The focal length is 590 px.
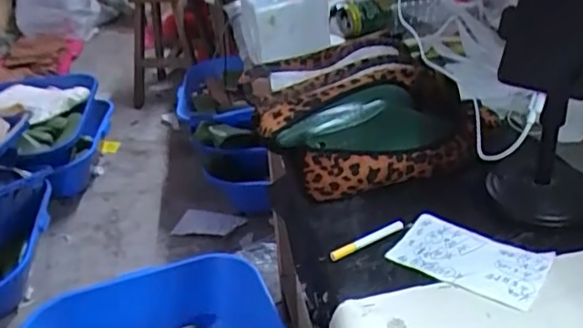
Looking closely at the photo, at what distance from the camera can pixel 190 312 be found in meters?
1.354

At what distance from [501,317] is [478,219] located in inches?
5.21

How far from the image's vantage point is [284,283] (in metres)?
1.332

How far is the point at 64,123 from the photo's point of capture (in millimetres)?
1947

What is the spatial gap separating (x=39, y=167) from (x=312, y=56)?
4.025 ft

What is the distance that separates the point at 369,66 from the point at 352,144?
17.2 cm

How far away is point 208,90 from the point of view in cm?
205.7

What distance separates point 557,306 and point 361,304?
0.511 feet

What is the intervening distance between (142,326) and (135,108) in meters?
1.451

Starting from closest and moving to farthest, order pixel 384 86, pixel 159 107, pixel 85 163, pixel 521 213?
pixel 521 213
pixel 384 86
pixel 85 163
pixel 159 107

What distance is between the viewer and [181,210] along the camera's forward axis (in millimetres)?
1805

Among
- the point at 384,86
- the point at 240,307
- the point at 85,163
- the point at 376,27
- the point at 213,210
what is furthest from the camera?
the point at 85,163

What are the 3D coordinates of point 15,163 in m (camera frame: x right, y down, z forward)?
(-0.789, -0.001, 1.678)

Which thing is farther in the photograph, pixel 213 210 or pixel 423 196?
pixel 213 210

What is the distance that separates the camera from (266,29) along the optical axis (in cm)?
88.3

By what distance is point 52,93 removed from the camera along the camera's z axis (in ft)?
6.867

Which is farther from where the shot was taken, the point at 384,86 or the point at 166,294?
the point at 166,294

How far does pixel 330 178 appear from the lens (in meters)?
0.604

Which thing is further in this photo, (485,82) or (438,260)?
(485,82)

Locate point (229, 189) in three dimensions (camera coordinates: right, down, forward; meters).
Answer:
(-0.180, 0.075, 1.686)

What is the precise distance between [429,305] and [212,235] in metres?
1.289

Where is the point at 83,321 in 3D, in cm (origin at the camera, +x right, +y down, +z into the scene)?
(-47.5, 35.8, 133.6)

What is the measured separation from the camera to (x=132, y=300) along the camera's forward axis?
135.1 cm
